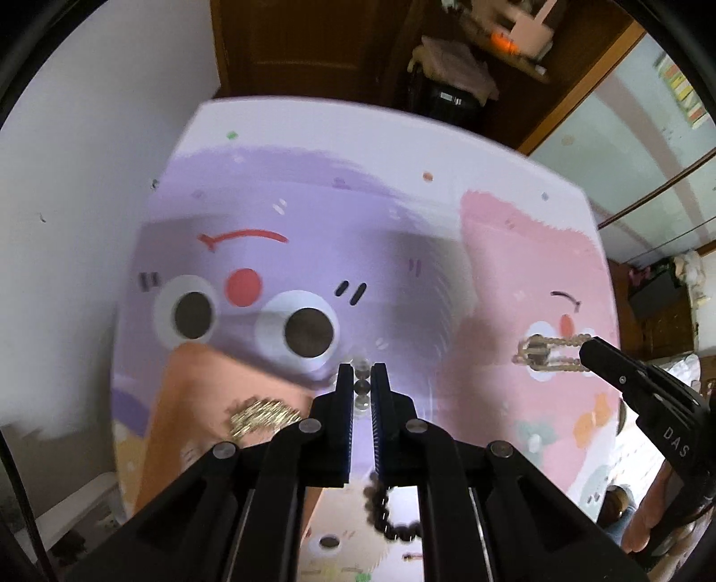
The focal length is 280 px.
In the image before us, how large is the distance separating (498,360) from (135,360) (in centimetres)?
33.8

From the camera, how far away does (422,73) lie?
76.4 cm

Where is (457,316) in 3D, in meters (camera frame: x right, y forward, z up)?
(0.093, 0.243, -0.012)

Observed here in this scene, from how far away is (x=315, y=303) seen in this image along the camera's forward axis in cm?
22.2

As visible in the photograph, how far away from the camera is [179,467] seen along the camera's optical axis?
0.538 ft

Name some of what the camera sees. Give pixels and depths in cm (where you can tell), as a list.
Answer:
- dark bead bracelet (389,511)
- cartoon table mat (313,202): 24.3 cm
- gold chain (260,414)
- cluttered shelf (457,72)
- white wall (90,179)
- clear bead bracelet (360,387)

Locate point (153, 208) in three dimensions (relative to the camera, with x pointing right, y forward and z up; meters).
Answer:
(-0.206, 0.212, 0.097)

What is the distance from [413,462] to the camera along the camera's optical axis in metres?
0.069

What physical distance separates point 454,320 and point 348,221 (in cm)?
13.3

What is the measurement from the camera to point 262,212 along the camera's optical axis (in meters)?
0.232

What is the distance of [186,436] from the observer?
173mm

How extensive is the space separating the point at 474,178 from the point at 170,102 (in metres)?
1.098

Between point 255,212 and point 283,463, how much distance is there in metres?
0.222

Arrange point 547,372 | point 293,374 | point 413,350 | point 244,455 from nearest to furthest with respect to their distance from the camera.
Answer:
point 244,455 < point 293,374 < point 413,350 < point 547,372

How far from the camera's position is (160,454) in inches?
5.93

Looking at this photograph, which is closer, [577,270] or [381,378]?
[381,378]

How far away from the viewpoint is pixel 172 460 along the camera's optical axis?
162 mm

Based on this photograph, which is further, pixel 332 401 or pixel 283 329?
pixel 283 329
